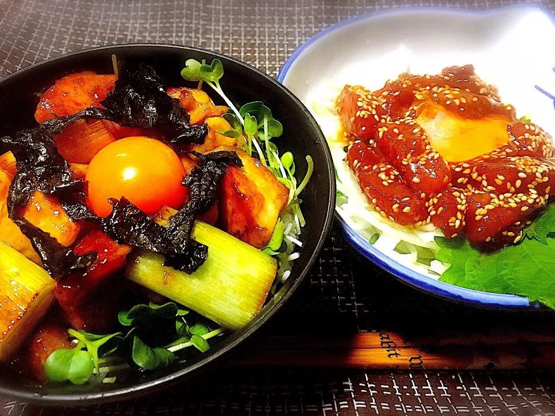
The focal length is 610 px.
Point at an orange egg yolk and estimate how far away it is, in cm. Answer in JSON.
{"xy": [136, 175], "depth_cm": 21.5}
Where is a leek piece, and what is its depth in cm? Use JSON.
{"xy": [214, 279], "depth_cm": 20.8}
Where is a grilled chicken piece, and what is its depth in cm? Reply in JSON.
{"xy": [251, 200], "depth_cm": 22.1}
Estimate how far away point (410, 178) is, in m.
0.279
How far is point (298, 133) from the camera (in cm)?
25.0
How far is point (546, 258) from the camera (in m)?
0.264
